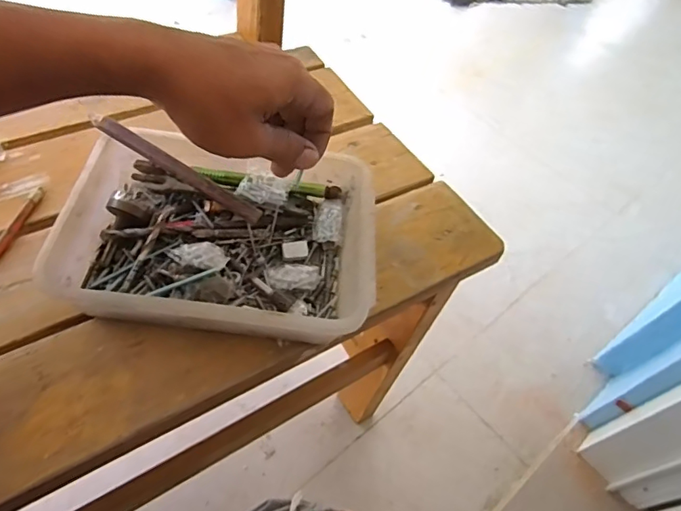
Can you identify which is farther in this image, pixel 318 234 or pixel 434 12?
pixel 434 12

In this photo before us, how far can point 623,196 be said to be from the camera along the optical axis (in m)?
1.176

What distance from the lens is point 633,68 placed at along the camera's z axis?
1505 millimetres

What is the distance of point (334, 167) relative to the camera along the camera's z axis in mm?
434

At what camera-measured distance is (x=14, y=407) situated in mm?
314

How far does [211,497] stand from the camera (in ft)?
2.229

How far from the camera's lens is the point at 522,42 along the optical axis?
5.076 feet

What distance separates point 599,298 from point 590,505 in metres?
0.399

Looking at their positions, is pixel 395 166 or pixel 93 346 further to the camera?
pixel 395 166

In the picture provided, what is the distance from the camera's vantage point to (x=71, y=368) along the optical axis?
33.7cm

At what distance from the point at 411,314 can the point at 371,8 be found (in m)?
1.272

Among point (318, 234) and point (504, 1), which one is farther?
point (504, 1)

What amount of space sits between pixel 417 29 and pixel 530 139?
1.656 feet

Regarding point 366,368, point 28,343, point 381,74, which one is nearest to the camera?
point 28,343

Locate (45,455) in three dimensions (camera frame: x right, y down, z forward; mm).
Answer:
(-183, 124, 302)

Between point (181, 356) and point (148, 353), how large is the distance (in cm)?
2.4

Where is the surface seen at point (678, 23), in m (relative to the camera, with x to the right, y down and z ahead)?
(1.171, -0.807, 1.850)

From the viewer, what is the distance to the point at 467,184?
1158 mm

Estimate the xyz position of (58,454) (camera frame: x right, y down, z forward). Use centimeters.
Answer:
(-17.5, 12.4, 30.4)

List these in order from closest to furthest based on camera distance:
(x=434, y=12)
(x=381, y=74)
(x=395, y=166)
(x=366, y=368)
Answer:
1. (x=395, y=166)
2. (x=366, y=368)
3. (x=381, y=74)
4. (x=434, y=12)

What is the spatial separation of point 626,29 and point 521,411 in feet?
4.594

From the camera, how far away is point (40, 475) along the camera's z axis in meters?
0.296

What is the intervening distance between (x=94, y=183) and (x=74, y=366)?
13.9 centimetres
